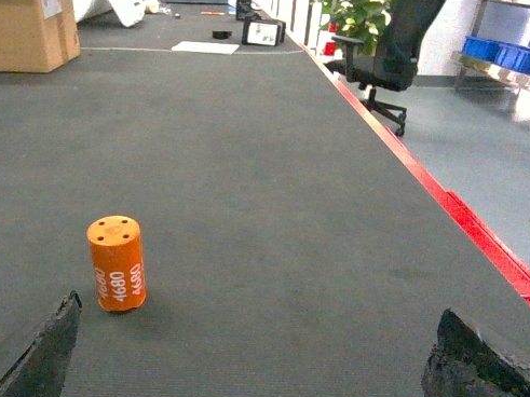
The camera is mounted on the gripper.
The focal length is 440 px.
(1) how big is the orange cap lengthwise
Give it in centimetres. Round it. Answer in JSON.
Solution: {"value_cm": 9}
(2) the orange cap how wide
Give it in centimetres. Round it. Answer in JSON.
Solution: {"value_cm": 4}
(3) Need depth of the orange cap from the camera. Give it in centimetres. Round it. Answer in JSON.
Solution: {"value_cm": 37}
